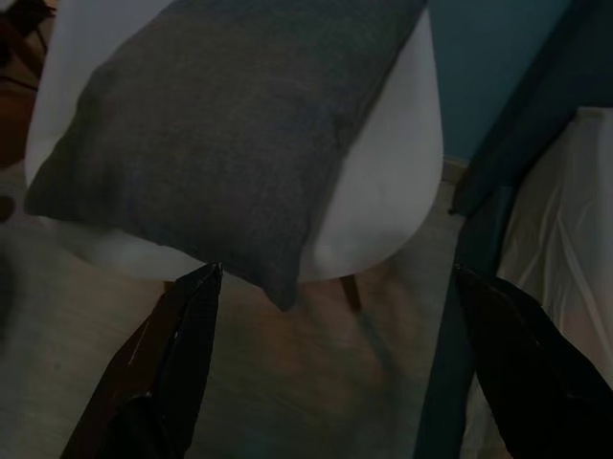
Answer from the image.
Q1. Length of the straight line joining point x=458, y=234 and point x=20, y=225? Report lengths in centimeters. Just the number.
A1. 99

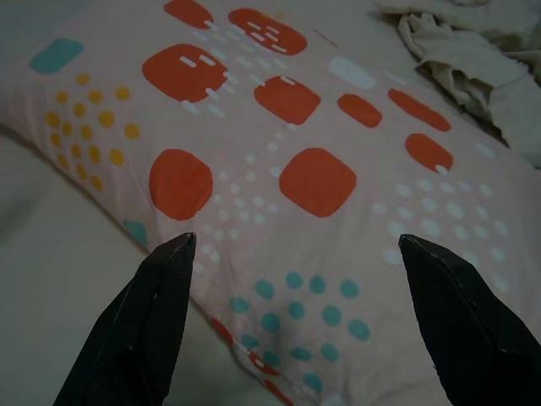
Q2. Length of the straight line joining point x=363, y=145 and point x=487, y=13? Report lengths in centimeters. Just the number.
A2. 74

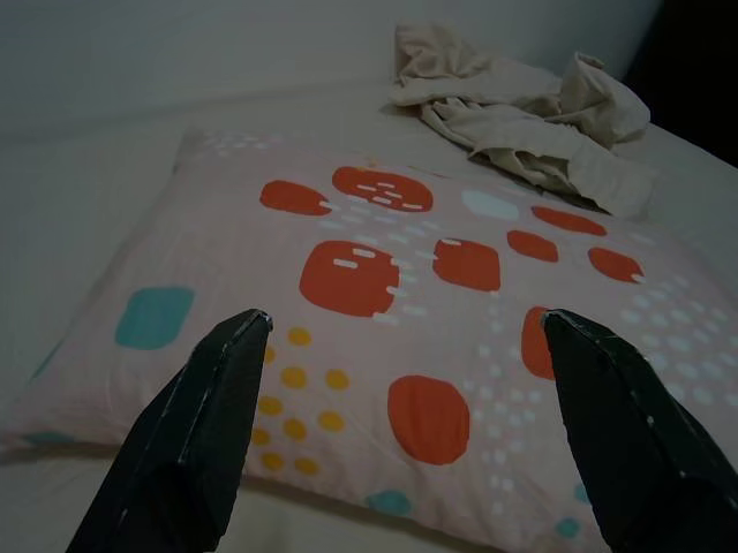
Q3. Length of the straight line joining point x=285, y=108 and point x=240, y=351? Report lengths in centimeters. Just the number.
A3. 84

